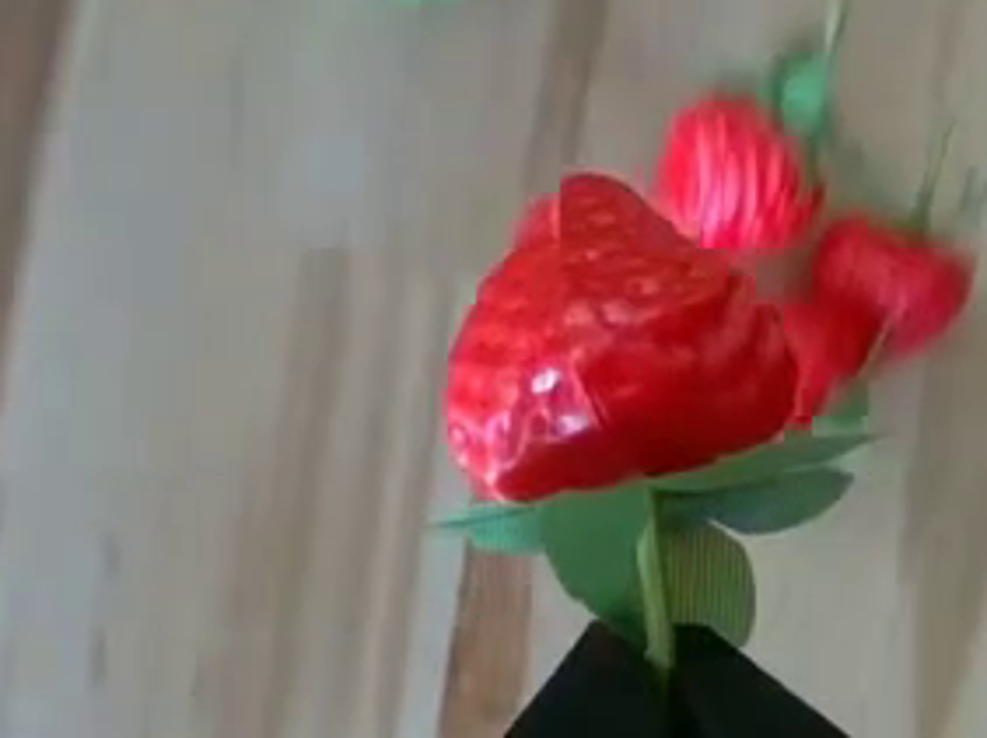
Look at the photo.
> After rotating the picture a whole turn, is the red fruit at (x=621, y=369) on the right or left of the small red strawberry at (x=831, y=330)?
Left.
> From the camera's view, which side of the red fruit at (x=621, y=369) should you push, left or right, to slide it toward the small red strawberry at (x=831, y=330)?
Left.
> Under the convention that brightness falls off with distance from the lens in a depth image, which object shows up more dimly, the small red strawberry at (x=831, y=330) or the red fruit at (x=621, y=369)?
The small red strawberry.
